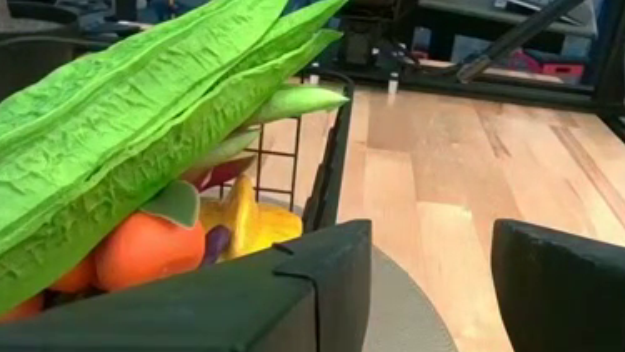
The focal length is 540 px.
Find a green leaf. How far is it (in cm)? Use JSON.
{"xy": [172, 206], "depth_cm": 23.3}
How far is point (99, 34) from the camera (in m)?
0.76
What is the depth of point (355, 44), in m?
0.76
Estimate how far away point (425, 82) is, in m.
0.81
